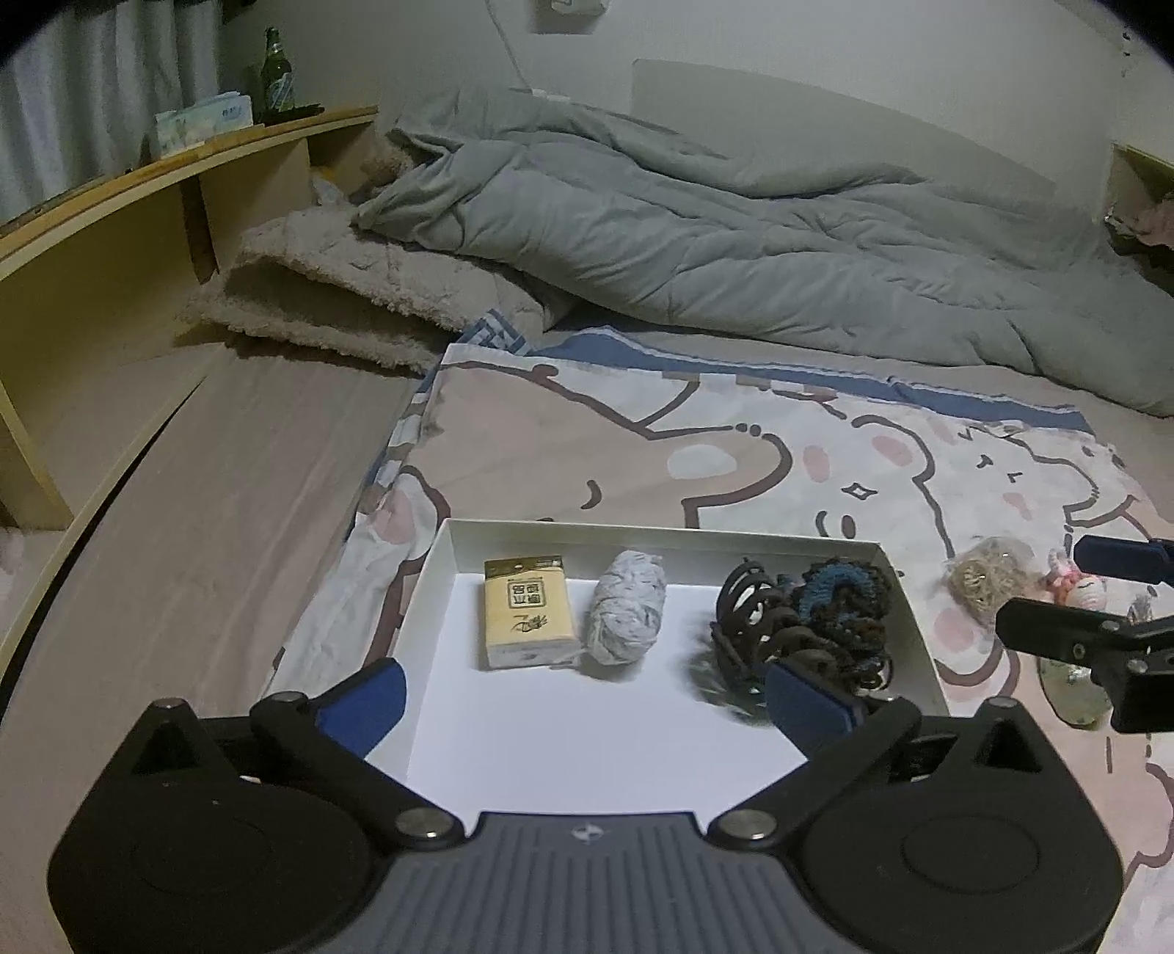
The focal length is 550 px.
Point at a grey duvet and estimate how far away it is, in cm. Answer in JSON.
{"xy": [734, 243], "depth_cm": 67.8}
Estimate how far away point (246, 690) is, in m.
0.31
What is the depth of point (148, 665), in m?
0.31
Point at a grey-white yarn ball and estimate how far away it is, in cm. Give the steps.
Position in the image: (624, 617)
Endpoints: (591, 600), (662, 618)
Size in the image = sqrt((662 - 591)^2 + (618 - 600)^2) = 73 px
Actual size ≈ 4.5 cm
Depth = focal length * actual size / size in the image = 550 * 4.5 / 73 = 33.9 cm
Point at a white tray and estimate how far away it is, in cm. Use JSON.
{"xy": [661, 538], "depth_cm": 36.8}
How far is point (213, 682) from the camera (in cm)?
31.1
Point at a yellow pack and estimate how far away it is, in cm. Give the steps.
Position in the image: (527, 610)
Endpoints: (482, 615), (570, 609)
Size in the image = sqrt((570 - 482)^2 + (615 - 609)^2) = 88 px
Actual size ≈ 5.5 cm
Depth = focal length * actual size / size in the image = 550 * 5.5 / 88 = 34.4 cm
